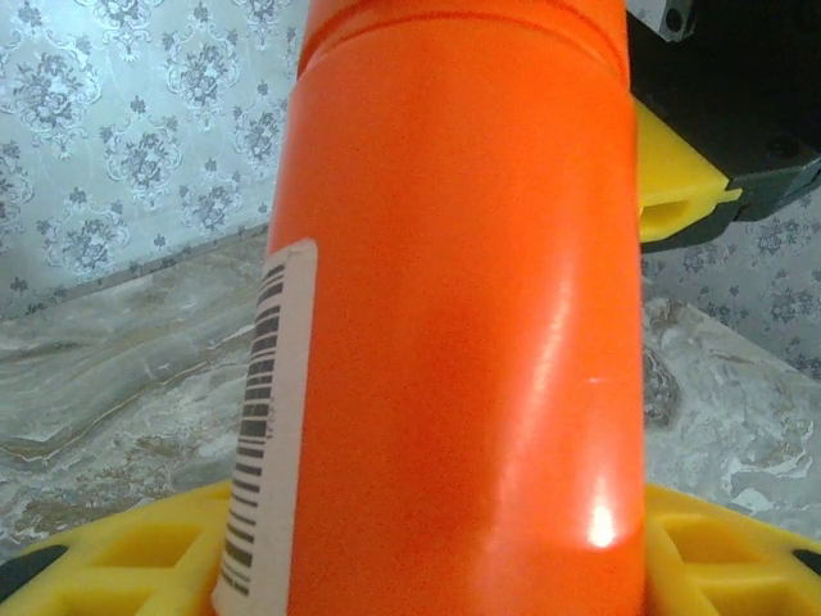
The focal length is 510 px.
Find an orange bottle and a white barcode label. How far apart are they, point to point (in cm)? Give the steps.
Orange bottle: pixel (457, 172), depth: about 5.4 cm
White barcode label: pixel (254, 567), depth: about 5.3 cm
Gap in the image plane: about 4.7 cm
Depth gap = 5.4 - 5.3 = 0.1 cm
Distance = sqrt(gap in the image plane^2 + depth gap^2) = sqrt(4.7^2 + 0.1^2) = 4.7 cm
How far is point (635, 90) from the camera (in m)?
0.11
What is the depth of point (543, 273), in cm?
5.3
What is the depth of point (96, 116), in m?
0.38
